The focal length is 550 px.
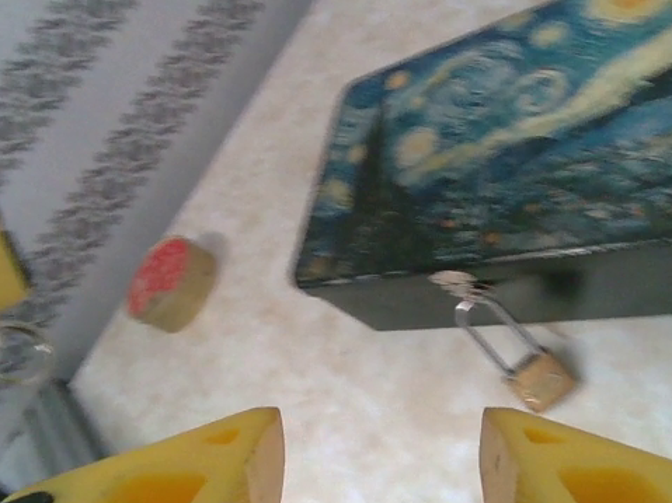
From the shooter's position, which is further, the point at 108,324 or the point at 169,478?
the point at 108,324

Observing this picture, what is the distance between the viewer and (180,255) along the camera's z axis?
22.76 inches

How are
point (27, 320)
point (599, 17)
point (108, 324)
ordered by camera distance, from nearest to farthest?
point (599, 17), point (27, 320), point (108, 324)

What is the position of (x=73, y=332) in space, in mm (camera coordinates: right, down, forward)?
(-338, 105, 744)

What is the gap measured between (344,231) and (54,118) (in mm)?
491

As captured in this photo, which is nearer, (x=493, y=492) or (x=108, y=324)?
(x=493, y=492)

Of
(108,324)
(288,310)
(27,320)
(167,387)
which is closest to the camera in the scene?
(288,310)

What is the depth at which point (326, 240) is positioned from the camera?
35.9cm

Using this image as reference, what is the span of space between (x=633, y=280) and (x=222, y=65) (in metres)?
0.665

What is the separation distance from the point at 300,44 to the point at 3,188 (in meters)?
0.399

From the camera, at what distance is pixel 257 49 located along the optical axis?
800mm

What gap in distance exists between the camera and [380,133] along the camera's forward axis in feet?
1.221

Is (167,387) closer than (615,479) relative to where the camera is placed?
No

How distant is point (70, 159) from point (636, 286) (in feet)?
2.151

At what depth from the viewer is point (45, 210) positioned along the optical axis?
692 millimetres

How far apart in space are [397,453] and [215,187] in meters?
0.441

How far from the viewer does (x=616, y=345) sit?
0.953ft

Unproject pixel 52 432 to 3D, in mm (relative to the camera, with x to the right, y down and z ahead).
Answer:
(-323, 207, 663)

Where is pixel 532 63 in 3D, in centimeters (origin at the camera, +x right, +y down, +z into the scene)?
(11.4, -10.9, 30.7)

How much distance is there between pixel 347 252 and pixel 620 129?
167 millimetres

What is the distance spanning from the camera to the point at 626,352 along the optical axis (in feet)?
0.937

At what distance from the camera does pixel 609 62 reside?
0.887 ft

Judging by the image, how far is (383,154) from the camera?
1.182 ft
